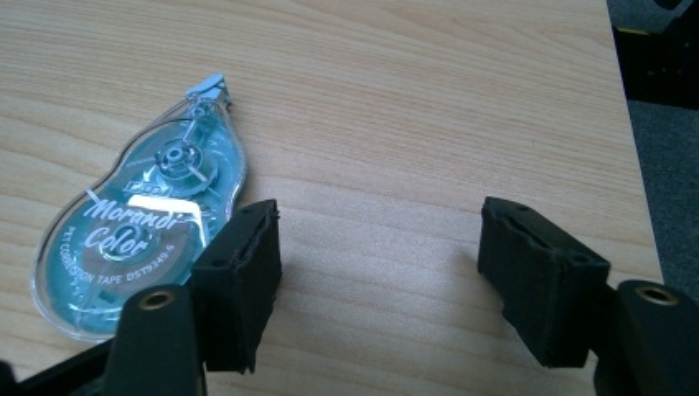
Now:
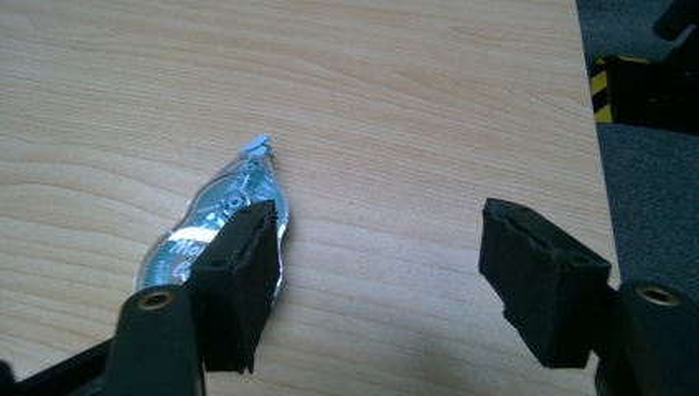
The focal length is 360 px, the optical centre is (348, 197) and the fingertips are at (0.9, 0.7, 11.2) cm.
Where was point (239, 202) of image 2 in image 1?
[180, 154]
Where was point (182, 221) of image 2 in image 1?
[105, 178]
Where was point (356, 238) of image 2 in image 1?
[331, 200]
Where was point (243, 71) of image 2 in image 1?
[200, 8]
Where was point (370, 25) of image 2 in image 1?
out of view
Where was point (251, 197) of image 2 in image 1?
[198, 149]
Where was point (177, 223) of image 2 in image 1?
[99, 180]
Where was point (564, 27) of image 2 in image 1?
out of view
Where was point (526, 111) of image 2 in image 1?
[538, 52]
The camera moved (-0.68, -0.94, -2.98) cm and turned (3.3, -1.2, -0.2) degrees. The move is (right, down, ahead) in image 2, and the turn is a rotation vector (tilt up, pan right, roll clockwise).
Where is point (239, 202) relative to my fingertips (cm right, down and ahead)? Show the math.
Match in image 1: (180, 154)
Lens distortion: small
With the camera's turn undone = (180, 154) rotated by (-3.3, 1.2, 0.2) degrees = (190, 175)
Parallax in x = 190 - 239 = -49 px
Pixels from centre = 190 - 348 = -158 px
Depth = (focal length * move right - pixels from centre * move ahead) / parallax = (360 * (-0.68) - (-158) * (-2.98)) / (-49) = (-244.8 - 470.84) / (-49) = -715.64 / (-49) = 14.6 cm
Right of the camera = (x - centre x) * depth / focal length = (239 - 348) * 14.6 / 360 = -4.4 cm
Down from the camera = (y - centre y) * depth / focal length = (202 - 197) * 14.6 / 360 = 0.2 cm
Offset = (right, down, depth) - fingertips = (-4.4, 0.2, 14.6) - (0.9, 0.7, 11.2) = (-5.3, -0.5, 3.4) cm
Between the fingers? no
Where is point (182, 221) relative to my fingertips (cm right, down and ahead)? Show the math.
Match in image 1: (105, 178)
Lens distortion: small
With the camera's turn undone = (105, 178) rotated by (-3.3, 1.2, 0.2) degrees = (116, 198)
Parallax in x = 116 - 182 = -66 px
Pixels from centre = 116 - 348 = -232 px
Depth = (focal length * move right - pixels from centre * move ahead) / parallax = (360 * (-0.68) - (-232) * (-2.98)) / (-66) = (-244.8 - 691.36) / (-66) = -936.16 / (-66) = 14.2 cm
Right of the camera = (x - centre x) * depth / focal length = (182 - 348) * 14.2 / 360 = -6.5 cm
Down from the camera = (y - centre y) * depth / focal length = (221 - 197) * 14.2 / 360 = 0.9 cm
Offset = (right, down, depth) - fingertips = (-6.5, 0.9, 14.2) - (0.9, 0.7, 11.2) = (-7.4, 0.2, 3.0) cm
Between the fingers? no
